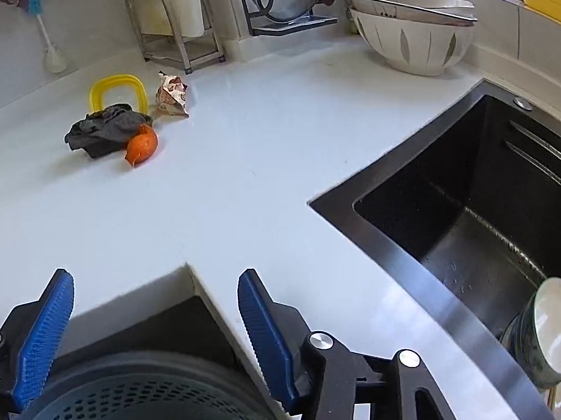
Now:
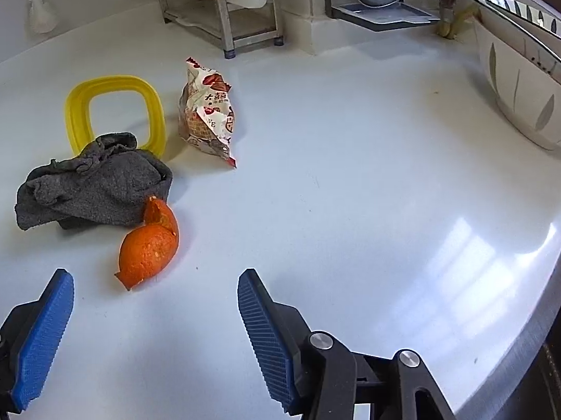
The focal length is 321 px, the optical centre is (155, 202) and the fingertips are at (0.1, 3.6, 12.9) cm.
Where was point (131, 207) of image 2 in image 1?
[131, 132]
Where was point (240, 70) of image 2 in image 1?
[196, 81]
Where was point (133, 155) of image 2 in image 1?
[131, 112]
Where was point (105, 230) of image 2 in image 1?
[116, 153]
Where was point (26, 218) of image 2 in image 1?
[74, 141]
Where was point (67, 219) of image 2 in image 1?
[96, 142]
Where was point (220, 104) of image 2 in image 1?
[178, 89]
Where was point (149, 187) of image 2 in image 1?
[141, 123]
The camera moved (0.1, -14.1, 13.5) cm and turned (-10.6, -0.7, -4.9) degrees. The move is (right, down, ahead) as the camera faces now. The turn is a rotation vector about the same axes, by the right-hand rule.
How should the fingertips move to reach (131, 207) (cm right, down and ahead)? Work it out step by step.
In image 1: (131, 132)
Lens distortion: small
Corrected for the turn = (131, 132) rotated by (10.6, 0.7, 4.9) degrees = (143, 65)
Parallax in y = 65 - 207 = -142 px
Pixels from centre = 65 - 202 = -137 px
Depth = (focal length · move down - pixels from centre · move ahead) / parallax = (321 · (-14.1) - (-137) · 13.5) / (-142) = (-4526.1 - (-1849.5)) / (-142) = -2676.6 / (-142) = 18.8 cm
Right of the camera = (x - centre x) · depth / focal length = (131 - 155) · 18.8 / 321 = -1.4 cm
Down from the camera = (y - centre y) · depth / focal length = (207 - 202) · 18.8 / 321 = 0.3 cm
Offset = (right, down, depth) - fingertips = (-1.4, 0.3, 18.8) - (0.1, 3.6, 12.9) = (-1.5, -3.3, 5.9) cm
Between the fingers? no
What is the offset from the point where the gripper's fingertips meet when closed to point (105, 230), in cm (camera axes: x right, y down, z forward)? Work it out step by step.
In image 1: (116, 153)
Lens distortion: small
Corrected for the turn = (116, 153) rotated by (10.6, 0.7, 4.9) degrees = (125, 87)
Parallax in y = 87 - 230 = -143 px
Pixels from centre = 87 - 202 = -115 px
Depth = (focal length · move down - pixels from centre · move ahead) / parallax = (321 · (-14.1) - (-115) · 13.5) / (-143) = (-4526.1 - (-1552.5)) / (-143) = -2973.6 / (-143) = 20.8 cm
Right of the camera = (x - centre x) · depth / focal length = (105 - 155) · 20.8 / 321 = -3.2 cm
Down from the camera = (y - centre y) · depth / focal length = (230 - 202) · 20.8 / 321 = 1.8 cm
Offset = (right, down, depth) - fingertips = (-3.2, 1.8, 20.8) - (0.1, 3.6, 12.9) = (-3.3, -1.8, 7.9) cm
Between the fingers? no
